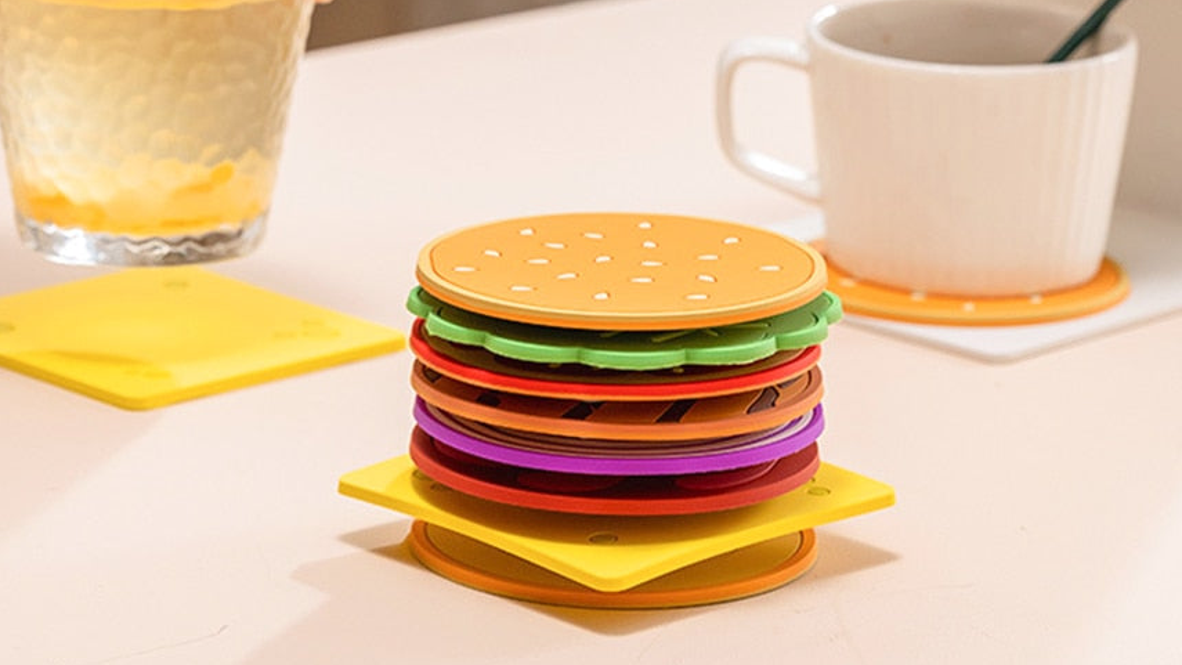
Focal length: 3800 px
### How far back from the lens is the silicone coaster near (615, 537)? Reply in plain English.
It's 89.0 cm away.

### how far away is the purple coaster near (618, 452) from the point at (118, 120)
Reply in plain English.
Just about 20.0 cm.

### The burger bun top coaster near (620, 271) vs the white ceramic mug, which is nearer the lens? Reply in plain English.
That would be the burger bun top coaster.

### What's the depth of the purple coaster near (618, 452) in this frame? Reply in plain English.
88.3 cm from the camera.

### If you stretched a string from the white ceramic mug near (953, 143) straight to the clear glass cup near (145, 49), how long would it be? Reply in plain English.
Somewhere around 23.4 cm.

